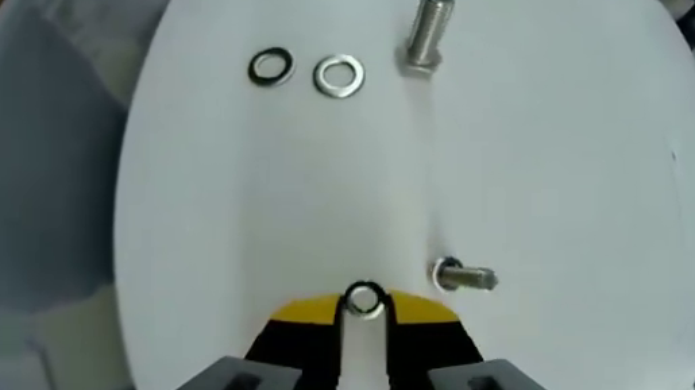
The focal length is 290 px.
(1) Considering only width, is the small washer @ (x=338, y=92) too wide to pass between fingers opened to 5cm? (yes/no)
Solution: no
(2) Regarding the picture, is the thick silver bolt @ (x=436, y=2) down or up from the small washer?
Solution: up
